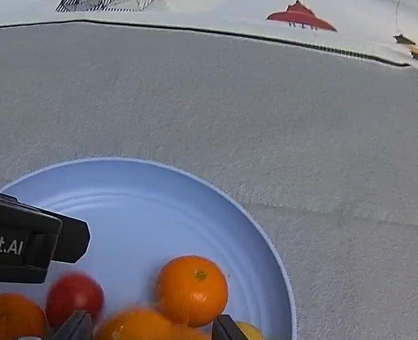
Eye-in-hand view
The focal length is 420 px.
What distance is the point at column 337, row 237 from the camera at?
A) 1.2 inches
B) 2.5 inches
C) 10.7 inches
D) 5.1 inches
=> C
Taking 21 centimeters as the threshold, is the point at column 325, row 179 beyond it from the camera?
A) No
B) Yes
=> B
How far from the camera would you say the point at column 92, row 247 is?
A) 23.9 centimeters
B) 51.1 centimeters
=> A
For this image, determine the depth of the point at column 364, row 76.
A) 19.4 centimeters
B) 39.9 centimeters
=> B
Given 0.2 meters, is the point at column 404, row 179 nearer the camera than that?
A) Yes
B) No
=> B
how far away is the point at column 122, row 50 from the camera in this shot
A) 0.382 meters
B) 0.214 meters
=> A
